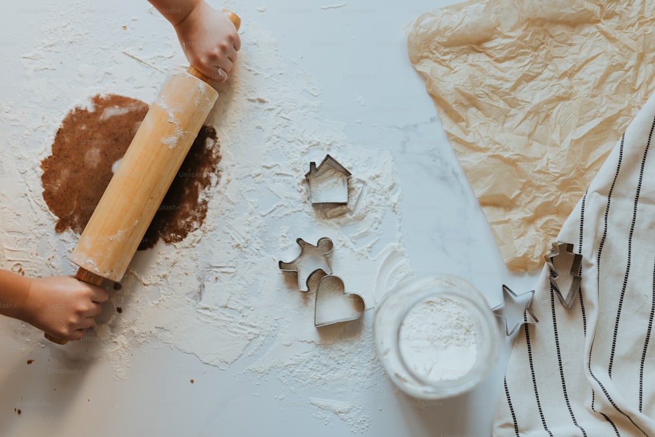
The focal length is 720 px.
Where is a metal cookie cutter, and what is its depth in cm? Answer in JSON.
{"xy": [564, 272], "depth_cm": 81.9}
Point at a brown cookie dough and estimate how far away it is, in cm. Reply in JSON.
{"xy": [101, 157], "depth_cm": 84.2}
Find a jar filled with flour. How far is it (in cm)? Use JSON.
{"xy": [436, 336], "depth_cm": 75.4}
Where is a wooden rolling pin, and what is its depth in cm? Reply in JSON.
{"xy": [145, 175], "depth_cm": 78.3}
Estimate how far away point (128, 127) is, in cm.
84.7
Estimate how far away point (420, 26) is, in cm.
84.3
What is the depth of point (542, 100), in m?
0.832
